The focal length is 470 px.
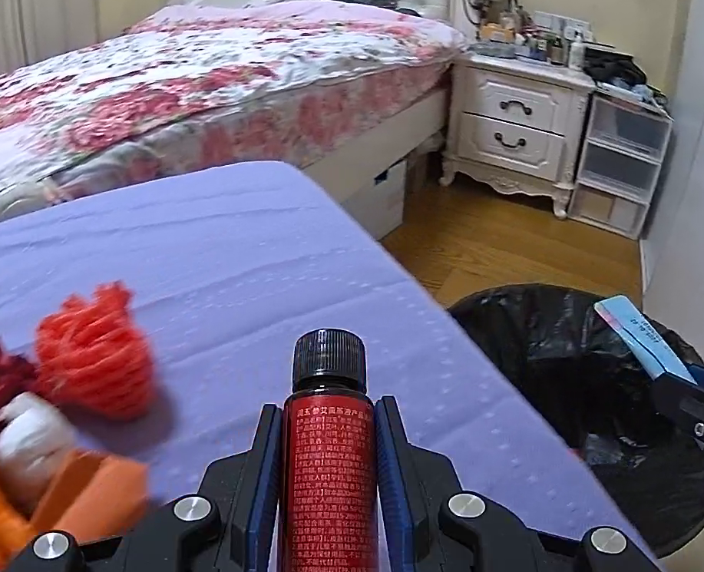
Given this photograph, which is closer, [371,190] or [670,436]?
[670,436]

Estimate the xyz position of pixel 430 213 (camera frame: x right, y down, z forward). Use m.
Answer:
(0.288, -0.264, 1.700)

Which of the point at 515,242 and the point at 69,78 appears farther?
the point at 515,242

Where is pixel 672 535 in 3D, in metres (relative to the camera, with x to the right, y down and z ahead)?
(0.210, 0.157, 0.219)

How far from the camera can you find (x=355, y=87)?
3.547 ft

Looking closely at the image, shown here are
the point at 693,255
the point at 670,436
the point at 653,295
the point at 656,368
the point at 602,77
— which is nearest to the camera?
the point at 656,368

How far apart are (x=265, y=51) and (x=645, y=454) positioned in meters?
1.10

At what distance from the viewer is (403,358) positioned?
23.6 cm

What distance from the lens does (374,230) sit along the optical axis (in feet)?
4.86

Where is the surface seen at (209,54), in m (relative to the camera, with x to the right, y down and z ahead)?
(-0.362, -0.608, 1.083)

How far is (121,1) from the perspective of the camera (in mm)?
2542

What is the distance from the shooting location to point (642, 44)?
152.5cm

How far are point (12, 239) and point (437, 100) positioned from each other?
1.57 metres

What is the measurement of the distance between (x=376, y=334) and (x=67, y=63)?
63.86 inches

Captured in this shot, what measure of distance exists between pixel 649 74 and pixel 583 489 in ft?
6.85

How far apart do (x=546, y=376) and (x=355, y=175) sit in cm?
94.1

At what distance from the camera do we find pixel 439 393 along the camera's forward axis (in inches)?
8.58

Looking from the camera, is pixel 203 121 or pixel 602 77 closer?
pixel 203 121

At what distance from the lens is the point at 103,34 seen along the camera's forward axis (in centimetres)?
254.5

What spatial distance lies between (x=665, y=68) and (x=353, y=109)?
1.49 metres

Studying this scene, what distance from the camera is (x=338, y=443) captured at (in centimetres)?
10.2

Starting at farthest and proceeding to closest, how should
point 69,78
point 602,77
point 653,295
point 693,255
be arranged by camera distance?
1. point 602,77
2. point 653,295
3. point 69,78
4. point 693,255

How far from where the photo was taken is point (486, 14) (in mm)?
1747
